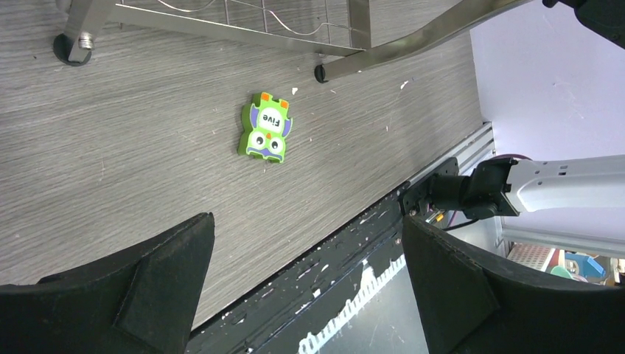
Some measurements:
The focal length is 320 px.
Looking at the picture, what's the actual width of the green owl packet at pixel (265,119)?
approx. 0.053 m
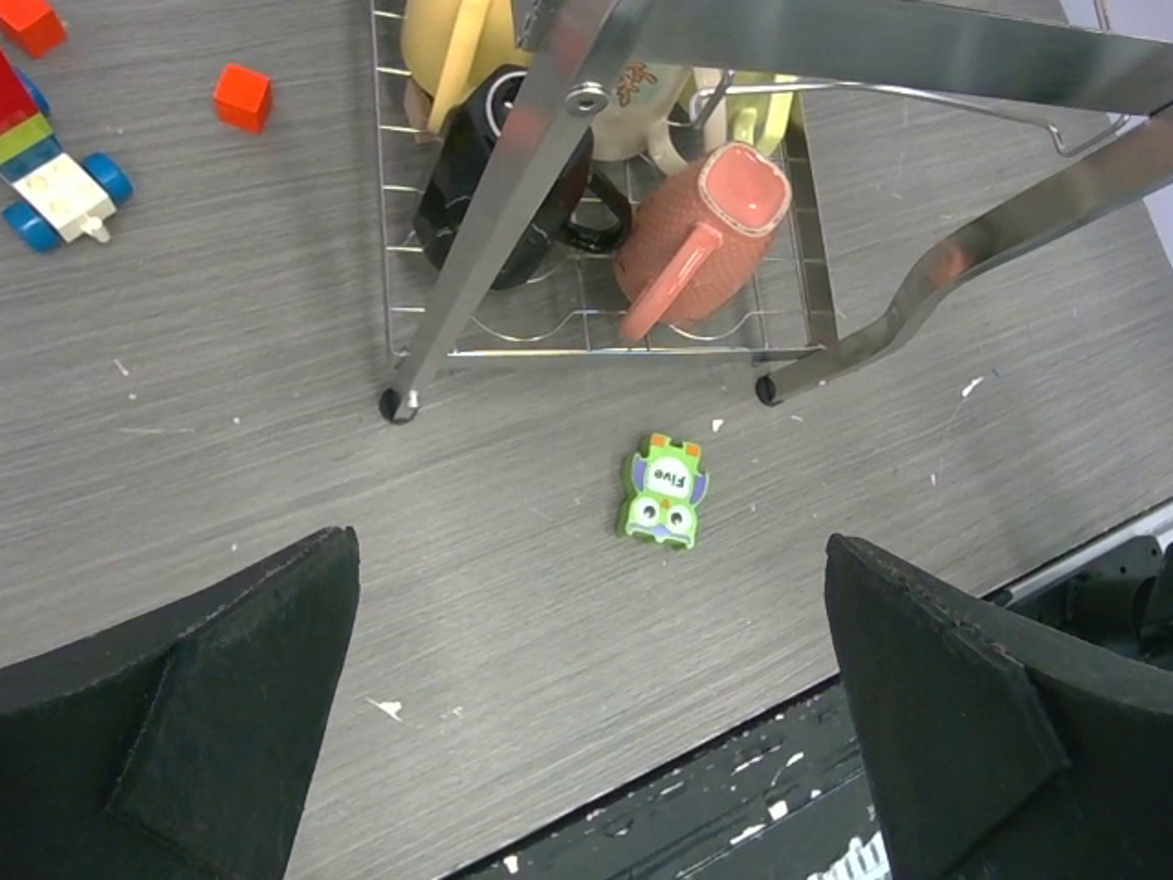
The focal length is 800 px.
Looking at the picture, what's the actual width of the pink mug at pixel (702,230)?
approx. 0.073 m
